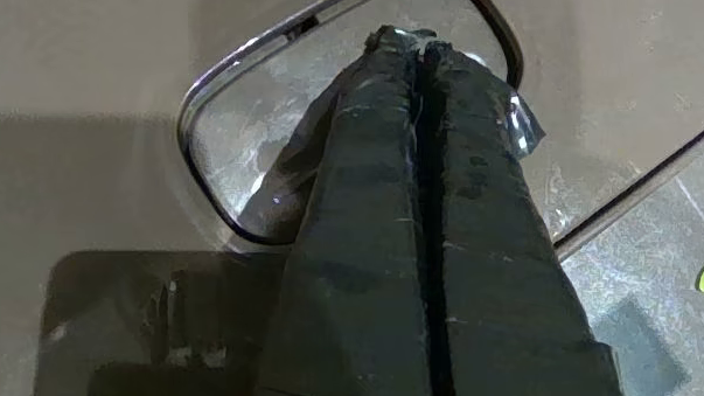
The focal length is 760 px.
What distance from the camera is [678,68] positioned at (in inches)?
6.73

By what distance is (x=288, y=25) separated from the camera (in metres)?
0.170

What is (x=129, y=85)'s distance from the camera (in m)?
0.164

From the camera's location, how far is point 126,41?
16.8cm

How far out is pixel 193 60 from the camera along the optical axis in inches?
6.57

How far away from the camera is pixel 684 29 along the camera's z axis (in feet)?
0.570

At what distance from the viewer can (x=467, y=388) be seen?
0.075 metres

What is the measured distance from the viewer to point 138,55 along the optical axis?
16.8cm
